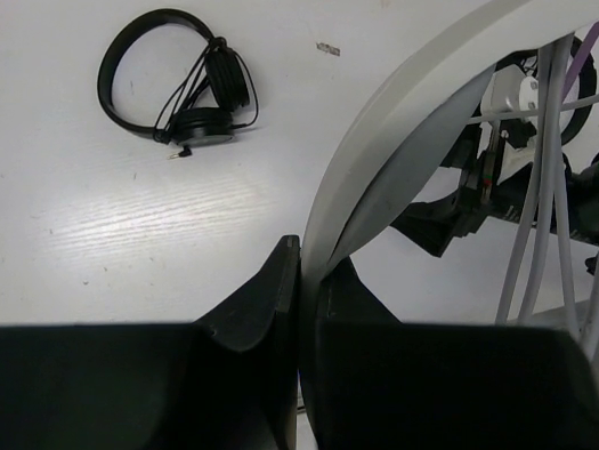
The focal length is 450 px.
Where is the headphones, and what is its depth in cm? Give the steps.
Location: (192, 126)
Endpoints: (115, 37), (233, 131)
Size in pixels = sqrt((233 - 115)**2 + (131 - 37)**2) = 151 px
Actual size ~ 17.2 cm
Distance = focal length * actual size / size in pixels = 450 * 17.2 / 151 = 51.3 cm
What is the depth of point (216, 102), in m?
0.513
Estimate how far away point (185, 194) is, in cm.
52.4
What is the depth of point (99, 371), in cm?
3.2
